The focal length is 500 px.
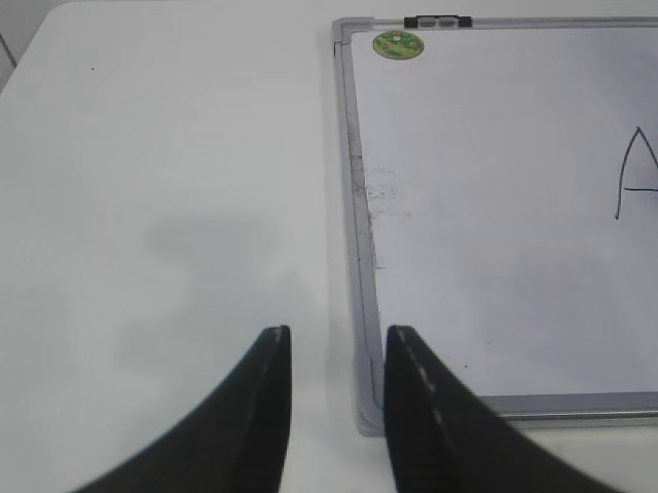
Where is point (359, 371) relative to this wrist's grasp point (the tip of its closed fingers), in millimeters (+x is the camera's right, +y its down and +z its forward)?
(17, 55, 203)

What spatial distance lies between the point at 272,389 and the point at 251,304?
10.71 inches

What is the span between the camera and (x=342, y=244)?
390 mm

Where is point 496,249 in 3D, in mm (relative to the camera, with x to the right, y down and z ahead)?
(126, 15, 384)

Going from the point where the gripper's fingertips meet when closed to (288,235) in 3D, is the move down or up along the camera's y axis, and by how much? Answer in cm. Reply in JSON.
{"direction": "up", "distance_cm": 3.0}

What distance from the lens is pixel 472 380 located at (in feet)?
1.05

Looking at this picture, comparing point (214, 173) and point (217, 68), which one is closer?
point (214, 173)

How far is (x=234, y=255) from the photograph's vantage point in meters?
0.38

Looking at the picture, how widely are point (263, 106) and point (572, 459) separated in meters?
0.38

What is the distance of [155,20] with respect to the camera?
0.58 meters

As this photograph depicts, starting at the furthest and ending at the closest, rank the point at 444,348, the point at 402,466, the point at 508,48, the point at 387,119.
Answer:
the point at 508,48, the point at 387,119, the point at 444,348, the point at 402,466

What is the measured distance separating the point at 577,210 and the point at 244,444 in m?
0.40

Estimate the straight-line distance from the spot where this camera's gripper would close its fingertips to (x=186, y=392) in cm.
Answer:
22.9

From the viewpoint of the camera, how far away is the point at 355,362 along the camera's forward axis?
32.7 centimetres

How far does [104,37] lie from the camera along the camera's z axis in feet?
1.84

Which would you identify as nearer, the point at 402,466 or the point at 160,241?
the point at 402,466

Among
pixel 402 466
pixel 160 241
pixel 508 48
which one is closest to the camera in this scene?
pixel 402 466

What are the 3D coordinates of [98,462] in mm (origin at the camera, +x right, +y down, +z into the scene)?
(-133, 134, 293)

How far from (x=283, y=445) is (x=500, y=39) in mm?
553

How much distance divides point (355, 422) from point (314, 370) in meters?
0.04

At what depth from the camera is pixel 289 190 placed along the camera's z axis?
42.4 centimetres

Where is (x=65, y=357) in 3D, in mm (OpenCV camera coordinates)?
(-172, 84, 332)

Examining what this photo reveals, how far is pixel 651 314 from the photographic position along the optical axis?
0.35m

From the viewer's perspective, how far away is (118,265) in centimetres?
37.7

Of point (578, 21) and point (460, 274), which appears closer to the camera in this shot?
point (460, 274)

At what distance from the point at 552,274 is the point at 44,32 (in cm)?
57.5

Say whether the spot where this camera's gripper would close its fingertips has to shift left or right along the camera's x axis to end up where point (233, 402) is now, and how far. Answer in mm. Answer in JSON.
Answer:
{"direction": "left", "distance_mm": 18}
